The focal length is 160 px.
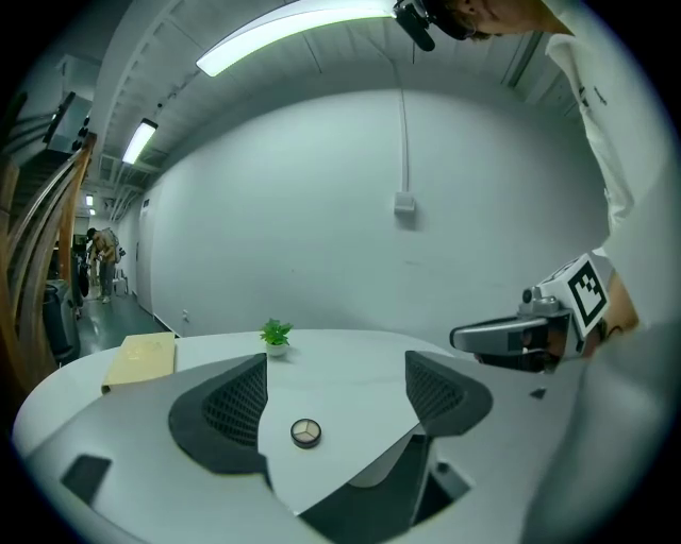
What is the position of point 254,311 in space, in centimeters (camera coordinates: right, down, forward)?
(-53.4, 24.2, 94.1)

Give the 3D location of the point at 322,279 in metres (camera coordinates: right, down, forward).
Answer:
(-0.079, 0.030, 0.800)

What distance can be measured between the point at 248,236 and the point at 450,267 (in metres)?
1.136

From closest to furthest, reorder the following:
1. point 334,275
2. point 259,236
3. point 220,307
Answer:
1. point 334,275
2. point 259,236
3. point 220,307

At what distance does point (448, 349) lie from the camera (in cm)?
64.6

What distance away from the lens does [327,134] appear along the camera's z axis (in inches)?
29.97

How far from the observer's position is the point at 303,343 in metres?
0.537

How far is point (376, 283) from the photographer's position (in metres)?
0.729

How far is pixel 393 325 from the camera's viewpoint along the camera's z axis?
0.713 m

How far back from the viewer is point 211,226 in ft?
3.436

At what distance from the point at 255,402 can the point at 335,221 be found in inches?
30.58

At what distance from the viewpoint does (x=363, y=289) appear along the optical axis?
2.450 ft

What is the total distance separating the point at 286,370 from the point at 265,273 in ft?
2.143

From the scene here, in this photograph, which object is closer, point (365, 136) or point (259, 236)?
point (365, 136)

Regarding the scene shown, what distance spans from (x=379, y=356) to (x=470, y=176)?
911 millimetres

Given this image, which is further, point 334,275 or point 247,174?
point 247,174

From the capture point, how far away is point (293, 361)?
41.9 cm

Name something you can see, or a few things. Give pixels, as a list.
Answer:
- round compact (305, 431)
